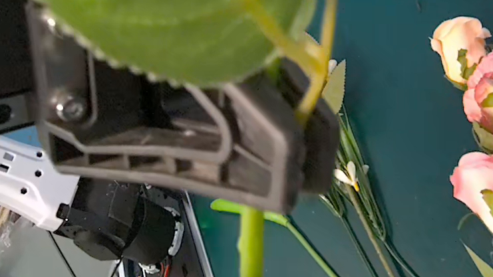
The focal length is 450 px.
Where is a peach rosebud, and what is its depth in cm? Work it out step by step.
Pixel: (459, 35)
Opposite edges: (444, 67), (475, 19)
Apparent size = √((475 − 444)² + (67 − 19)²) = 57 px
Actual size ≈ 4.8 cm
Distance from the camera = focal length × actual size ÷ apparent size = 450 × 4.8 ÷ 57 = 37.9 cm
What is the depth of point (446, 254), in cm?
34.7
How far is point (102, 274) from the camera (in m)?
0.59
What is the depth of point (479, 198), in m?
0.30
